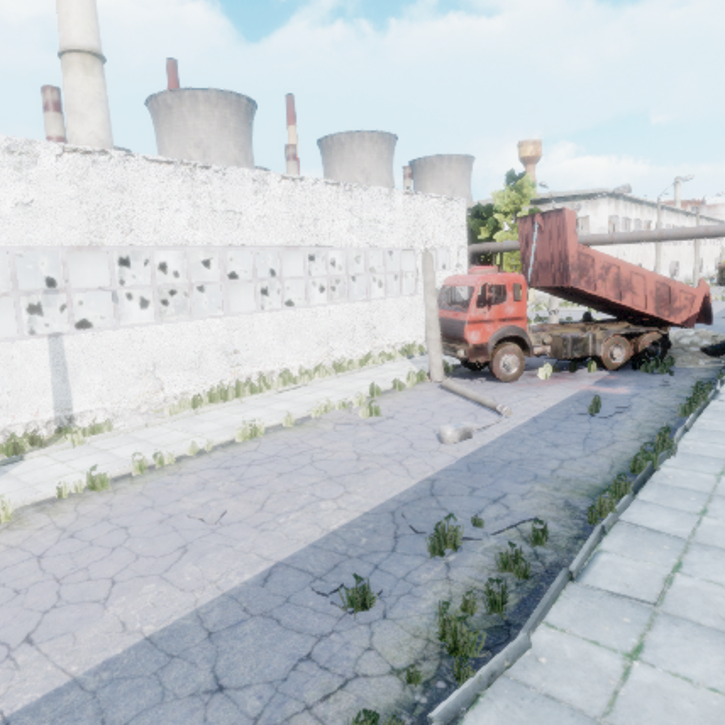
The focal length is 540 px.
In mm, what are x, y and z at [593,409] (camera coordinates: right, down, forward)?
(6051, 1190, 14352)

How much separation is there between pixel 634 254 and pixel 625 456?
50820 mm

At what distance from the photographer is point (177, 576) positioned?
25.1ft

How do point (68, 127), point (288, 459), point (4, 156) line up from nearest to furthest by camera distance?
1. point (288, 459)
2. point (4, 156)
3. point (68, 127)

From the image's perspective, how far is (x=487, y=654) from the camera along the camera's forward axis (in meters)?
5.89

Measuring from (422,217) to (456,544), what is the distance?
22.6 m

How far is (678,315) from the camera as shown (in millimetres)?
19999

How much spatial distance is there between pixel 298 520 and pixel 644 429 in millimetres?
8822

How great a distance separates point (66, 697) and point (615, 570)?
258 inches

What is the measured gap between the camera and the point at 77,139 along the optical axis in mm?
32921

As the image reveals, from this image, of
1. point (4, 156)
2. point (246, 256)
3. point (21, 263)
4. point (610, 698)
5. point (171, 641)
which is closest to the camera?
point (610, 698)

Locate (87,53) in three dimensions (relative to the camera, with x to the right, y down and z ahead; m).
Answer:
(-17.01, -19.13, 32.41)

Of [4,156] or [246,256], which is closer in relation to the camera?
[4,156]

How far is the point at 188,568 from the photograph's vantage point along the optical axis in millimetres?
7848

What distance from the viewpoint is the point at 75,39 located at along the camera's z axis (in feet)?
105

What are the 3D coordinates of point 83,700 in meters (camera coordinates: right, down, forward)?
(-2.77, 3.34, 5.50)

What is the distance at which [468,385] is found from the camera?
741 inches

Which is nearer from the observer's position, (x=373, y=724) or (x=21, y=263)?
(x=373, y=724)

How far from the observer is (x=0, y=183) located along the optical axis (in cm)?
1360

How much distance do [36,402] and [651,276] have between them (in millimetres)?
20243

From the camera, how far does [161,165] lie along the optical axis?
16.9 m

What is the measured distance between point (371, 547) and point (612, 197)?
49526 mm

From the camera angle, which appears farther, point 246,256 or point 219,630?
point 246,256
